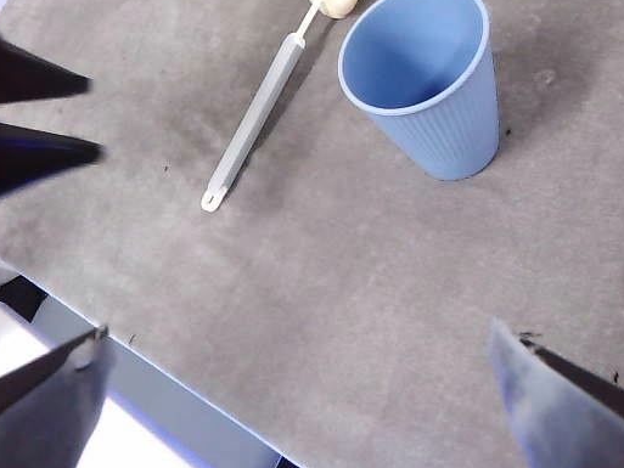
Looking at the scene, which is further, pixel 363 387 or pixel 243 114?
pixel 243 114

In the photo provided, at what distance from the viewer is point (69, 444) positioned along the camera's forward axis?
0.260 ft

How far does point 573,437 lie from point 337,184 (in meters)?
0.335

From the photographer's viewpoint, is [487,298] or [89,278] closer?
[487,298]

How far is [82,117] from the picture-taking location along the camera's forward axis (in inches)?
23.35

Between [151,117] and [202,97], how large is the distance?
61 millimetres

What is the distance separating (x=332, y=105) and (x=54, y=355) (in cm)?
37.5

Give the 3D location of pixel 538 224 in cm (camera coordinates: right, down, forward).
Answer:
(13.7, -0.6, 33.3)

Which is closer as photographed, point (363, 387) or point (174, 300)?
point (363, 387)

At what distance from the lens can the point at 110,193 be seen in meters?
0.526

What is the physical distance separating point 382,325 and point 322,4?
0.275 m

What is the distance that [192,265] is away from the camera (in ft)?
1.467

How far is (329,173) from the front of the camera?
0.418m

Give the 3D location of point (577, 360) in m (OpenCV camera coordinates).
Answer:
(0.143, 0.068, 0.298)

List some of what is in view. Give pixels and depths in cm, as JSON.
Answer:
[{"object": "cup", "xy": [425, 67], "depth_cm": 35.6}, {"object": "brush", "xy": [256, 116], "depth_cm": 46.6}]

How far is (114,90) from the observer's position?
0.583m

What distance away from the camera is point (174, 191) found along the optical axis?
1.600 feet

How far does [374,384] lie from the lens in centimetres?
34.4
